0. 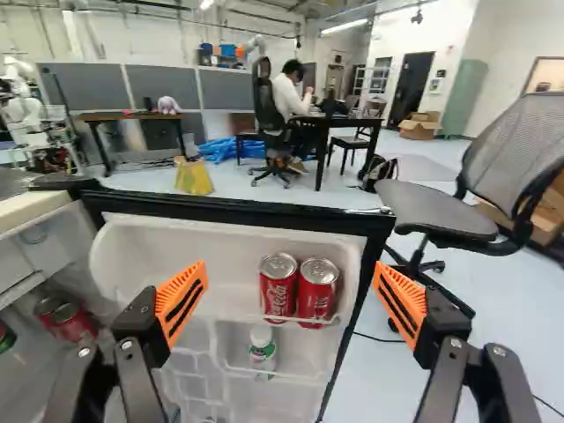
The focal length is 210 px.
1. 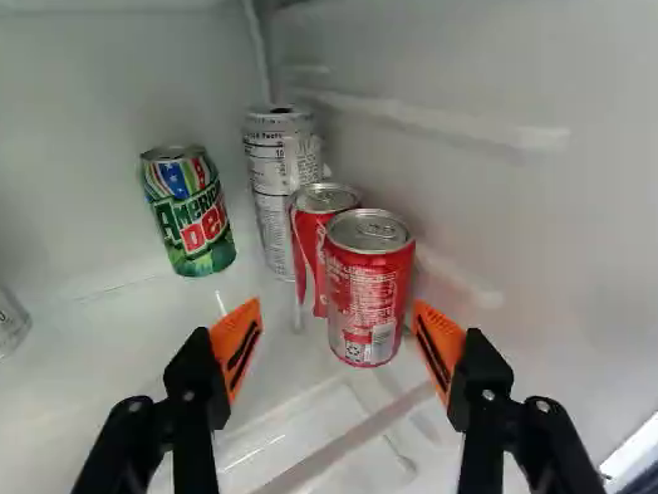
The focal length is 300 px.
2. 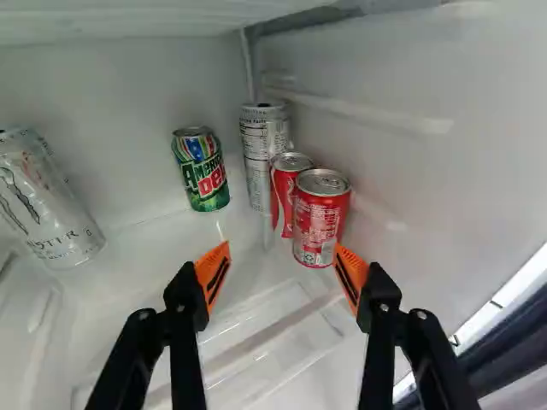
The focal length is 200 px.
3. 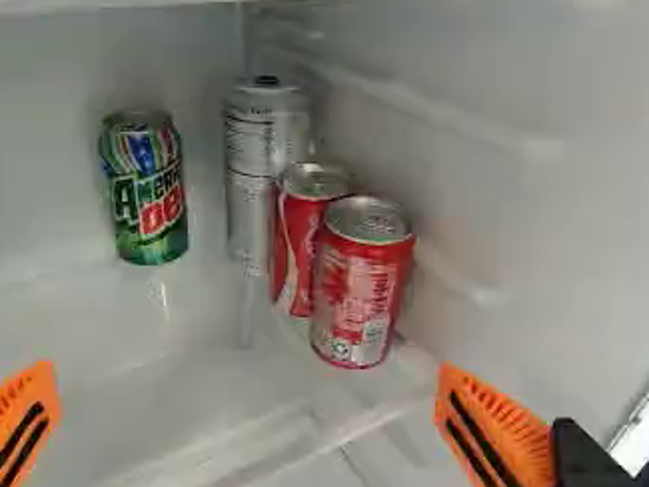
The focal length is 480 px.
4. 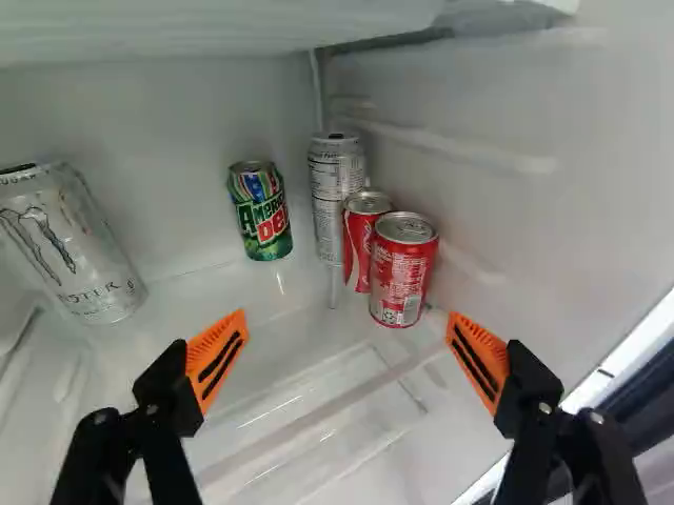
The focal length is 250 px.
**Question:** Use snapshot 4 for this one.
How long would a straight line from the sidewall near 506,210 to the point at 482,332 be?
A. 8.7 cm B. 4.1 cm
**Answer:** A.

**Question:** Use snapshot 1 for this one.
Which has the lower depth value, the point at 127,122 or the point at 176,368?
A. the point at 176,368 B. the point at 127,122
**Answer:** A.

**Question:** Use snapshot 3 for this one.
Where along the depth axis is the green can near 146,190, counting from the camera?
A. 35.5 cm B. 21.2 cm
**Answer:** A.

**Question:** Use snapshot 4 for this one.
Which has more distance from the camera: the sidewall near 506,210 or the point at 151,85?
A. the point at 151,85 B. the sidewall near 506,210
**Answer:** A.

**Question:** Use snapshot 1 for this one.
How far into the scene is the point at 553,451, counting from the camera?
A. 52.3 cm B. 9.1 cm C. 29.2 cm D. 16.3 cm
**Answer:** B.

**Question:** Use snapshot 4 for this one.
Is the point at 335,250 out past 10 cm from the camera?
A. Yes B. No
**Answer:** A.

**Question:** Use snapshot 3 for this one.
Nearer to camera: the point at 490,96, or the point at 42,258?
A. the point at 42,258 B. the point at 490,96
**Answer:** B.

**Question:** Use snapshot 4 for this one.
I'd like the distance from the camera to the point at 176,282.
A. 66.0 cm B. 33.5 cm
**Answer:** B.

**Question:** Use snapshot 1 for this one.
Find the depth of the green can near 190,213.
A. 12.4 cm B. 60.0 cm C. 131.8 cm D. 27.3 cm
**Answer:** D.

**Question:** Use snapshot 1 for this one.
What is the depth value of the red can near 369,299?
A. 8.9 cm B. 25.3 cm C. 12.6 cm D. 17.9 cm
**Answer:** D.

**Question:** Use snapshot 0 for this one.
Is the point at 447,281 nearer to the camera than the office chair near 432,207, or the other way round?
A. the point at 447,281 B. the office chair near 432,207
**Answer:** B.

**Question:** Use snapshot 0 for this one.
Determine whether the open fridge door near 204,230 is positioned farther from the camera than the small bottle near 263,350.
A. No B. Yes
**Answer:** A.

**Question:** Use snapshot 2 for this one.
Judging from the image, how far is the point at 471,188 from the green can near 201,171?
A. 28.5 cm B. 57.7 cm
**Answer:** A.

